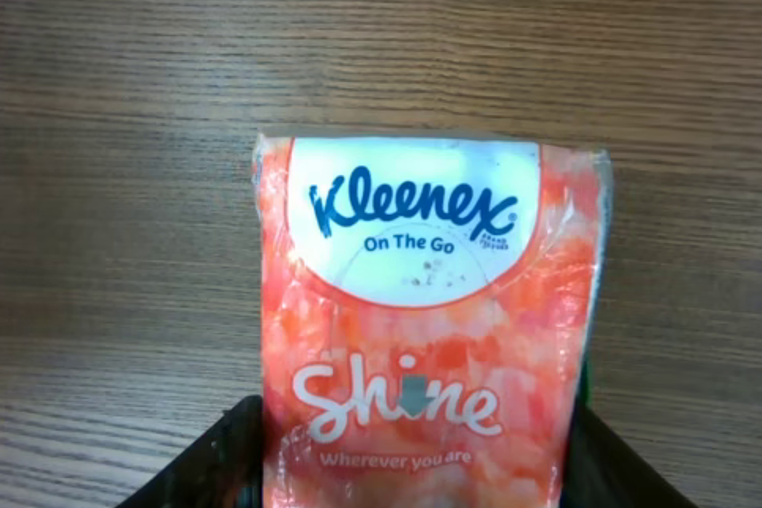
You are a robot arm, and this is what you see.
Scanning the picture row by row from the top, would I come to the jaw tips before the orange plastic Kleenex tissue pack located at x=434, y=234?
No.

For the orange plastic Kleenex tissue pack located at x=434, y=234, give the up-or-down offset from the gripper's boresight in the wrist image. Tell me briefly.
Estimate: 4.2 centimeters up.

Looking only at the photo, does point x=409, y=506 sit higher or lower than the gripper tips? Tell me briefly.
Point x=409, y=506 is lower in the photo.

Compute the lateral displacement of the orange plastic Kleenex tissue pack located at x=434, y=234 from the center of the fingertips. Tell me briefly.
About 0.4 centimeters right, I think.

